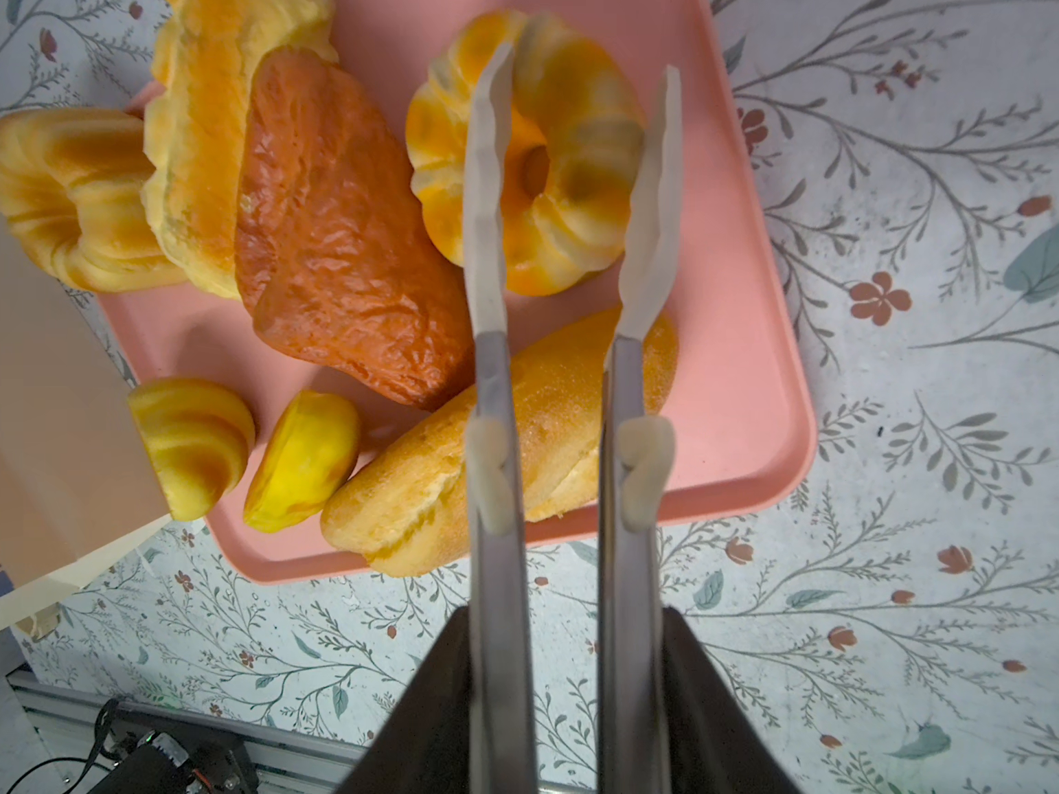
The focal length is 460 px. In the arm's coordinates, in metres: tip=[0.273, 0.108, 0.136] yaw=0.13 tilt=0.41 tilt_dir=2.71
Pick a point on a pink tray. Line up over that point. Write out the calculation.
Pink tray: pixel (739, 411)
Spot straight below the gripper: (563, 634)
Offset right in the picture ≈ 0.033 m
Offset up in the picture ≈ 0.009 m
Picture right, in the arm's axes = (cos(yaw), sin(yaw)) = (cos(0.13), sin(0.13)) = (0.992, 0.130)
Picture up, in the arm's axes = (-sin(yaw), cos(yaw)) = (-0.130, 0.992)
Move = offset right · picture right + offset up · picture up = 0.033 · (0.992, 0.130) + 0.009 · (-0.130, 0.992) = (0.032, 0.013) m
Target = tip + move = (0.273, 0.108) + (0.032, 0.013) = (0.305, 0.121) m
Length of the move = √(0.032² + 0.013²) = 0.035 m
Lined up before the move (within 0.02 m)? 0.035 ≥ 0.02, so no
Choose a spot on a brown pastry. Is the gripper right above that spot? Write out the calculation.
Brown pastry: pixel (350, 288)
Spot straight below the gripper: (563, 634)
Offset right in the picture ≈ -0.106 m
Offset up in the picture ≈ 0.057 m
Picture right, in the arm's axes = (cos(yaw), sin(yaw)) = (cos(0.13), sin(0.13)) = (0.992, 0.130)
Picture up, in the arm's axes = (-sin(yaw), cos(yaw)) = (-0.130, 0.992)
Move = offset right · picture right + offset up · picture up = -0.106 · (0.992, 0.130) + 0.057 · (-0.130, 0.992) = (-0.113, 0.043) m
Target = tip + move = (0.273, 0.108) + (-0.113, 0.043) = (0.160, 0.151) m
Length of the move = √((-0.113)² + 0.043²) = 0.121 m
Lined up (within 0.02 m)? 0.121 ≥ 0.02, so no
